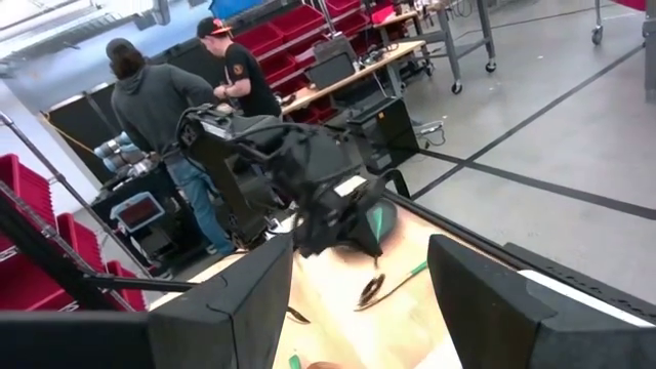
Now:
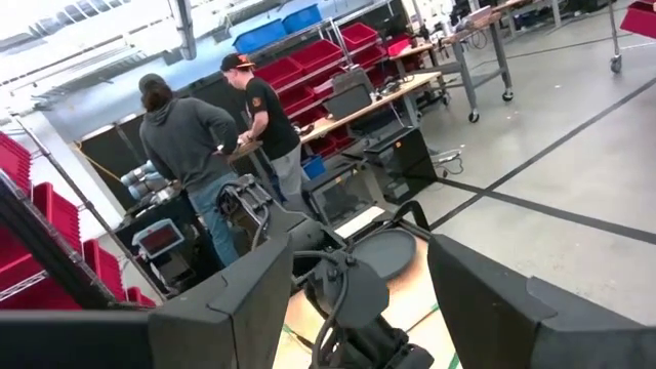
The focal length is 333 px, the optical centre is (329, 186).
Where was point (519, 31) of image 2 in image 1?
[503, 0]
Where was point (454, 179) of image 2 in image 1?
[436, 151]
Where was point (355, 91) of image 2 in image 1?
[337, 60]
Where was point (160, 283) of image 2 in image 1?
[141, 257]
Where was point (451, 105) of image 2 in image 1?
[435, 75]
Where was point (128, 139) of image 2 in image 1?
[100, 110]
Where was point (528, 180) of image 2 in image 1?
[507, 151]
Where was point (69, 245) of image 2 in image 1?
[41, 219]
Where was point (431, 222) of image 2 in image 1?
[412, 193]
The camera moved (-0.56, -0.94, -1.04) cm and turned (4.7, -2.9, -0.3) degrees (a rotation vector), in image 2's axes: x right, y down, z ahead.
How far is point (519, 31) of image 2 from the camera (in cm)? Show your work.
Same point in image 1: (503, 0)
Lens distortion: small
With the camera's turn undone = (503, 0) rotated by (-4.7, 2.9, 0.3) degrees = (518, 31)
Disparity in x = 518 - 519 = -1 px, too small to triangulate
Depth by eye: about 560.1 cm
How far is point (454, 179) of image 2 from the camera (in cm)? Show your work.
Same point in image 1: (436, 151)
Lens distortion: small
With the camera's turn undone = (436, 151) rotated by (-4.7, 2.9, 0.3) degrees = (454, 179)
Disparity in x = 454 - 454 = 0 px, too small to triangulate
Depth by eye: about 280.6 cm
